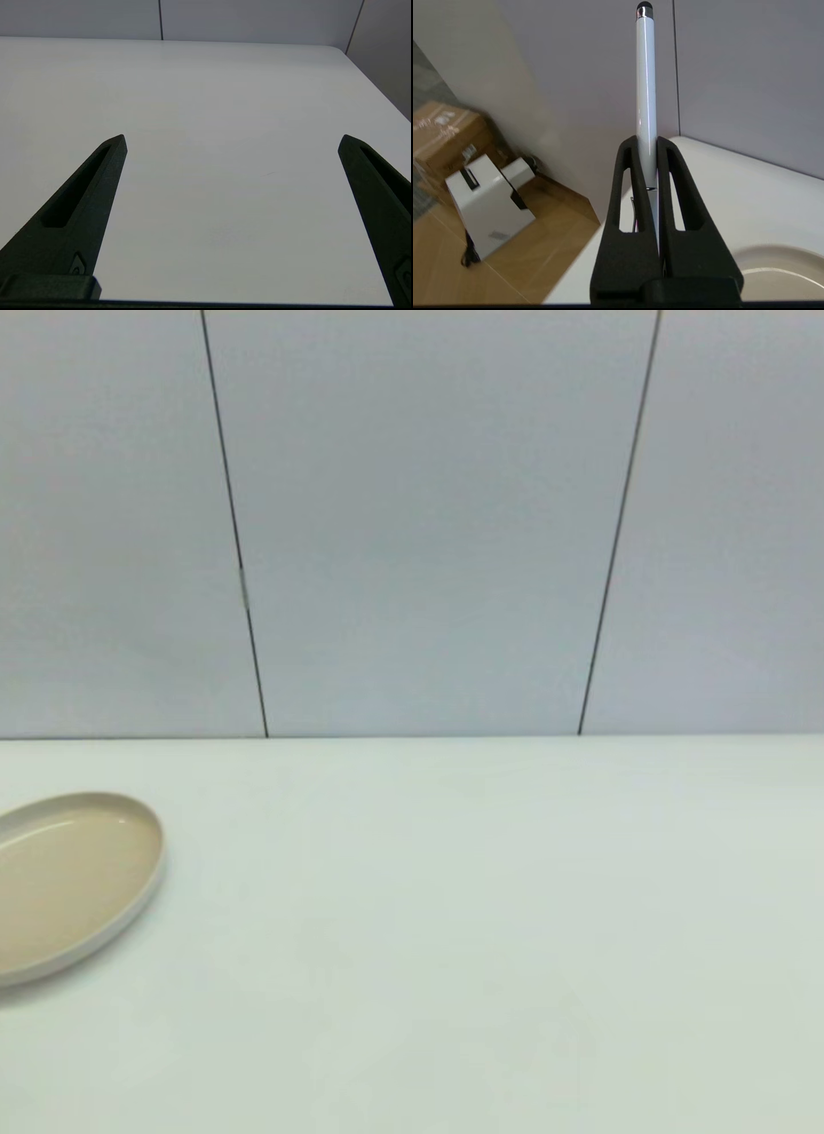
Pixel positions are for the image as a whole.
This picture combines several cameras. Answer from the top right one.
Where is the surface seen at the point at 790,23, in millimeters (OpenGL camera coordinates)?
(190, 144, -296)

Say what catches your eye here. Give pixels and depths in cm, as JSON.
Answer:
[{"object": "pen", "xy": [646, 77], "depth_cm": 12.1}]

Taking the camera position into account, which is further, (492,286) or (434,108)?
(434,108)

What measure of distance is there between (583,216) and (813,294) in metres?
1.122

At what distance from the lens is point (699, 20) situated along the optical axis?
1.171 ft

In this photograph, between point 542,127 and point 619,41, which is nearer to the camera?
point 619,41

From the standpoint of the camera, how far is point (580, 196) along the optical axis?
4.700ft

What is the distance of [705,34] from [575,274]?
0.373 m

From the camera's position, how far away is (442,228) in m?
1.447

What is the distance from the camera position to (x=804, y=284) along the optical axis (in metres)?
0.310

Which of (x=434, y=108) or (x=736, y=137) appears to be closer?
(x=736, y=137)

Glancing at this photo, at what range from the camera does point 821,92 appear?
0.326 m

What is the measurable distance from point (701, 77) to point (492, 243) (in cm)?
121.7

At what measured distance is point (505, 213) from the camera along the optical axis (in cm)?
123.9

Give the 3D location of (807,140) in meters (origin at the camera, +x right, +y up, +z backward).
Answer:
(0.271, 0.020, -0.381)

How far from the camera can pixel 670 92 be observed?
0.475m

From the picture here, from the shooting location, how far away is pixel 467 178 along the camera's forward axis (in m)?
1.171

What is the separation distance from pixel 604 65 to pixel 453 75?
1.042m
